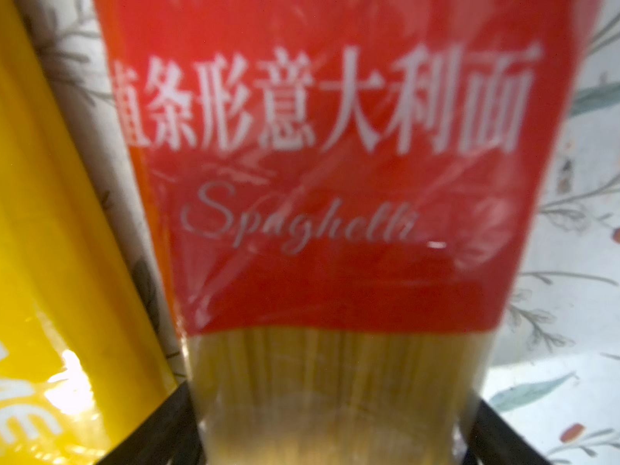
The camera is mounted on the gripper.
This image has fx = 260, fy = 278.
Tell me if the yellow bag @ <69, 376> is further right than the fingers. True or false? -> false
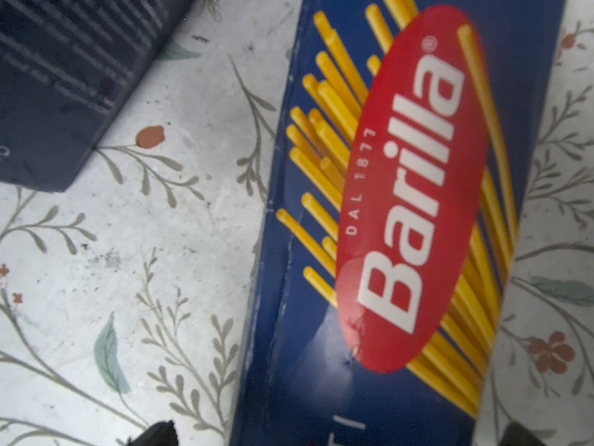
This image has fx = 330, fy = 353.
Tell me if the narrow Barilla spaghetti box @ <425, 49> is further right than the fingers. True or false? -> true
